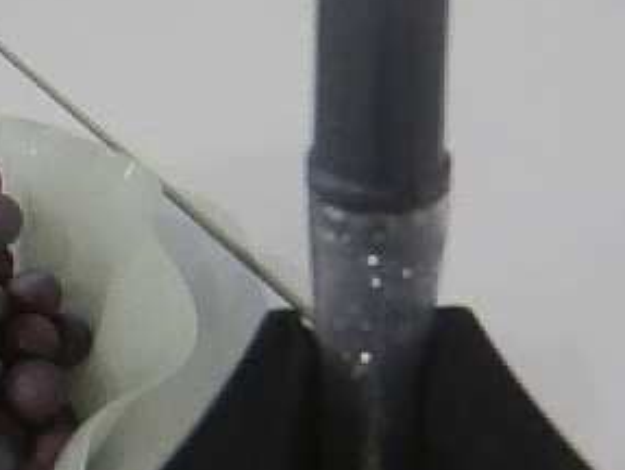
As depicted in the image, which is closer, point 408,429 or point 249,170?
point 408,429

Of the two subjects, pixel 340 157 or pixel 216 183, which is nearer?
pixel 340 157

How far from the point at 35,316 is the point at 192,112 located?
0.519ft

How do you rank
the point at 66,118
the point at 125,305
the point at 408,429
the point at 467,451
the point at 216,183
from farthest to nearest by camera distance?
1. the point at 66,118
2. the point at 216,183
3. the point at 125,305
4. the point at 408,429
5. the point at 467,451

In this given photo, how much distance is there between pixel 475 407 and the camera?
9.6 cm

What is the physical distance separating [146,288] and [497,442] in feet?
0.846

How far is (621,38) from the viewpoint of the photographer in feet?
1.557

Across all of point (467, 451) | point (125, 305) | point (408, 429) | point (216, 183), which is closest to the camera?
point (467, 451)

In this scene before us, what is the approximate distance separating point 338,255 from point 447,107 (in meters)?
0.361

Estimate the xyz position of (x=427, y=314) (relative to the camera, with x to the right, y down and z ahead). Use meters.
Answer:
(0.012, 0.008, 0.109)

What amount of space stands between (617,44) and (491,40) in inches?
2.27

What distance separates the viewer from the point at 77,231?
0.375m

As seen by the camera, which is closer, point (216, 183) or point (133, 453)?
point (133, 453)

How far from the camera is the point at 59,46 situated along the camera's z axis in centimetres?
53.9

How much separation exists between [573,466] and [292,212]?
0.337m

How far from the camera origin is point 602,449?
1.061 feet

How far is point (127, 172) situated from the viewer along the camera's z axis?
1.202 ft

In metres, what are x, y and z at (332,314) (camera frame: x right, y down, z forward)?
(0.002, 0.008, 0.107)

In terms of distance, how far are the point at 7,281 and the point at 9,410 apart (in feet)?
0.165

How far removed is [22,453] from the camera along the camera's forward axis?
1.056ft

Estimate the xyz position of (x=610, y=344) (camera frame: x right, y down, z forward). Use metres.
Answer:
(0.097, 0.036, 0.351)

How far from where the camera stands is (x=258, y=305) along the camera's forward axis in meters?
0.390

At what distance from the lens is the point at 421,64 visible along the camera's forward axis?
0.095 meters
